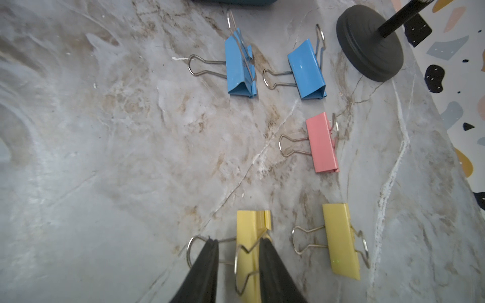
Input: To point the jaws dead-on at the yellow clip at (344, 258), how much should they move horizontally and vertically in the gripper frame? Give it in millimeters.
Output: Right 82 millimeters / down 42 millimeters.
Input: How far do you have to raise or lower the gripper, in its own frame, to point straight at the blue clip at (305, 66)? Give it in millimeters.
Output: Up 82 millimeters.
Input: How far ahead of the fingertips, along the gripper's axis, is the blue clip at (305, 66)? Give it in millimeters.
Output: 128 millimeters.
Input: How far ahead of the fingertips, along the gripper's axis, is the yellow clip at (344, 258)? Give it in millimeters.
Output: 22 millimeters.
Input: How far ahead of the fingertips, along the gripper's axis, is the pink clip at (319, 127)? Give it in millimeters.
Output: 91 millimeters.
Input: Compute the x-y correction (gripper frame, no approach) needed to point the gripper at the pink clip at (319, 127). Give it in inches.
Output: Right 2.9 inches / up 1.3 inches.
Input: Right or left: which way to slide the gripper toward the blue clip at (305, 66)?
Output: Right.
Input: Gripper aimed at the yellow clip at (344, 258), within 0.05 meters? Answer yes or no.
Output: No.
